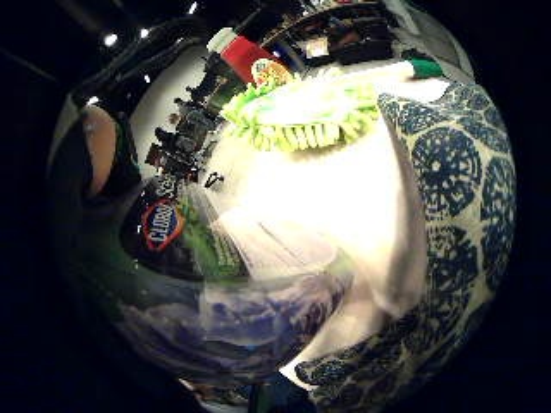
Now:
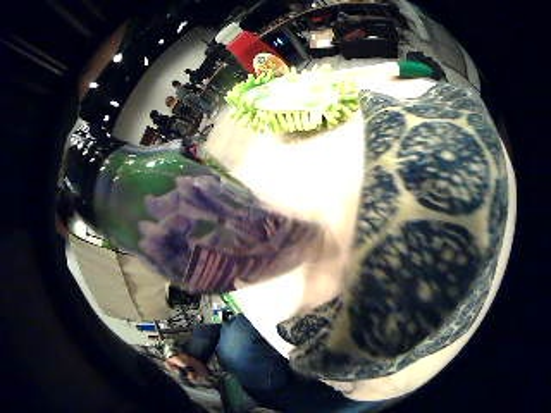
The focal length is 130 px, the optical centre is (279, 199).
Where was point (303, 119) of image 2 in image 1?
[317, 133]
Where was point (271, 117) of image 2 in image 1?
[277, 133]
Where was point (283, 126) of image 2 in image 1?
[292, 143]
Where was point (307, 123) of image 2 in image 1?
[321, 137]
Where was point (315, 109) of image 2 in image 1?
[331, 120]
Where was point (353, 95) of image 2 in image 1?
[372, 101]
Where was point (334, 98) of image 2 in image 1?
[351, 106]
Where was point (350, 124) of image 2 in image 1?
[372, 136]
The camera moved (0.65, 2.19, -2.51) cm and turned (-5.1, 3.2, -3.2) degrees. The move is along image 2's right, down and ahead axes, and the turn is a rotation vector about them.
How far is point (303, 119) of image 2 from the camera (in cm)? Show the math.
Same point in image 1: (317, 133)
Lens distortion: too large to triangulate
Estimated depth ≈ 14.0 cm
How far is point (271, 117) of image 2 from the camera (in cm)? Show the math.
Same point in image 1: (277, 133)
Lens distortion: too large to triangulate
Estimated depth ≈ 14.9 cm
